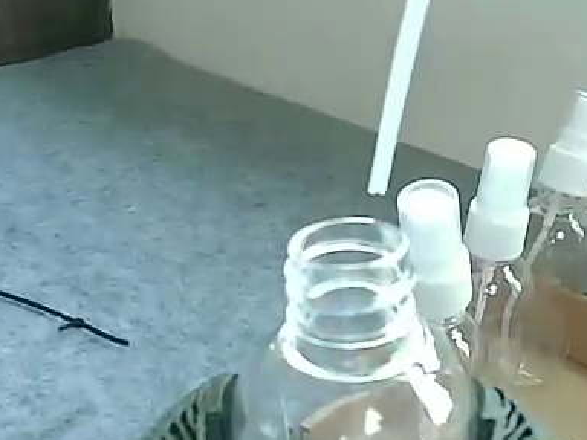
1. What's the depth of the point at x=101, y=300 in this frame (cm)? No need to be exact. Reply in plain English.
The point at x=101, y=300 lies at roughly 39 centimeters from the camera.
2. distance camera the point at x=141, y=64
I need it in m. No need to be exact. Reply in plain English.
The point at x=141, y=64 has a depth from the camera of 0.71 meters.
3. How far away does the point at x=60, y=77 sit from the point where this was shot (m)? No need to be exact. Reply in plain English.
From where the picture was taken, the point at x=60, y=77 is about 0.68 meters away.
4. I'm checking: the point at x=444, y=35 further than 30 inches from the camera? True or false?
False
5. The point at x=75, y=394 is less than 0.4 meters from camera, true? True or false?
True
